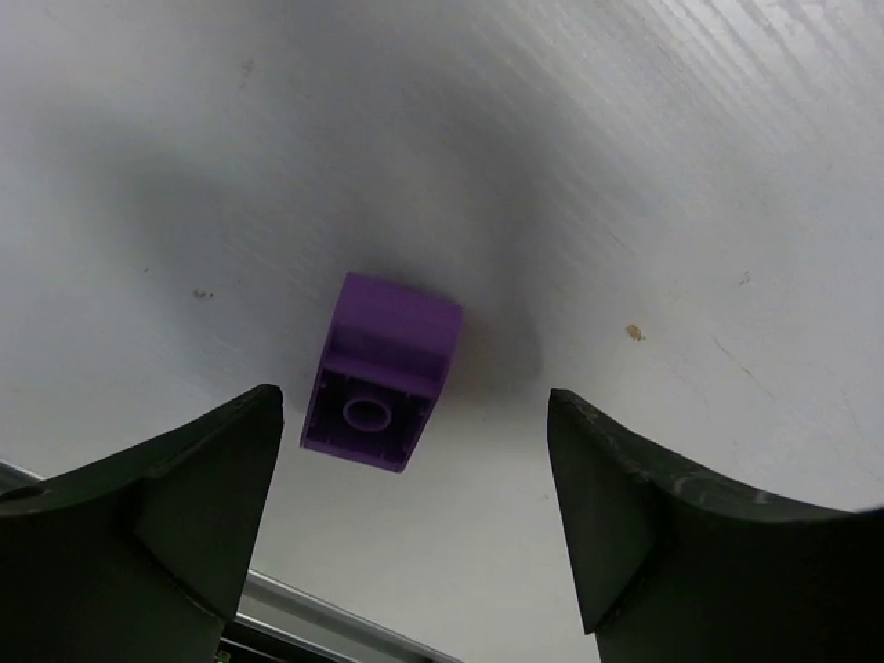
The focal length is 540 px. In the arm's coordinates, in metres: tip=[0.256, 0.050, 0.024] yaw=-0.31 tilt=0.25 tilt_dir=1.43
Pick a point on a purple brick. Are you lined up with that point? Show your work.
Purple brick: pixel (391, 341)
Spot straight below the gripper: (412, 397)
Error right in the picture ≈ -0.005 m
Error up in the picture ≈ 0.021 m
Picture right, in the arm's axes = (cos(yaw), sin(yaw)) = (cos(-0.31), sin(-0.31)) = (0.952, -0.305)
Picture up, in the arm's axes = (-sin(yaw), cos(yaw)) = (0.305, 0.952)
Move = error right × picture right + error up × picture up = -0.005 × (0.952, -0.305) + 0.021 × (0.305, 0.952) = (0.002, 0.022) m
New position = tip + move = (0.256, 0.050) + (0.002, 0.022) = (0.258, 0.072) m
Length of the move = √(0.002² + 0.022²) = 0.022 m
Lined up (within 0.02 m)? 0.022 ≥ 0.02, so no
